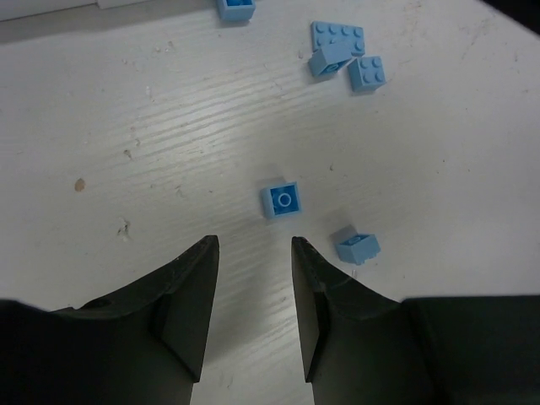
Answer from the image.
### How far do the arm's fingertips sit from the one-stud pale blue brick seen at 283,200?
Around 2.8 centimeters

### Are the gripper fingertips closer than 10 centimeters to the tipped brick seen at 357,245? Yes or no?
Yes

